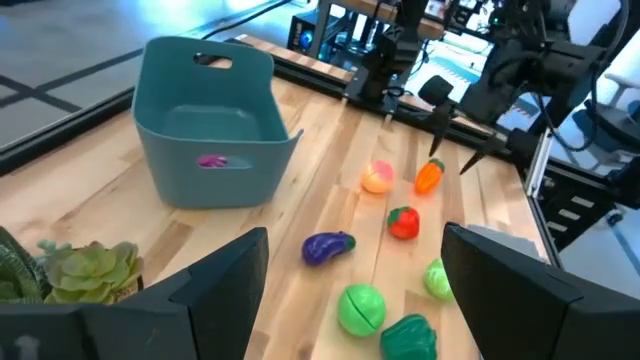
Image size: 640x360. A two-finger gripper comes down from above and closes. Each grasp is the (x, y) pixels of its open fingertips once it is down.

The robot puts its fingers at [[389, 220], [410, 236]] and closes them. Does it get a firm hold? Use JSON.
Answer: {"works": false, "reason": "too_narrow"}

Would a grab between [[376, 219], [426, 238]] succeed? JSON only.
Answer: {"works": true}

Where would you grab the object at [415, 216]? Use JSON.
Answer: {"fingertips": [[376, 210], [425, 247]]}

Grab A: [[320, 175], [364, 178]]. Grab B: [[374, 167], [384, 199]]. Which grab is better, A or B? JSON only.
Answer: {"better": "B", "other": "finger_hits_object"}

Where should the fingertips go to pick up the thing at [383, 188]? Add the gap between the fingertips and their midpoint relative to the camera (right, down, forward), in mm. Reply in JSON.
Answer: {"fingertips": [[356, 173], [395, 191]], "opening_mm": 70, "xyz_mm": [86, -1, 526]}

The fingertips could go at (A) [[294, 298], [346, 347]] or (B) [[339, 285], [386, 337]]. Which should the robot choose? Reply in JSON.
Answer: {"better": "B", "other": "misses"}

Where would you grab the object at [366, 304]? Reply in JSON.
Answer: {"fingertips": [[330, 294], [385, 337]]}

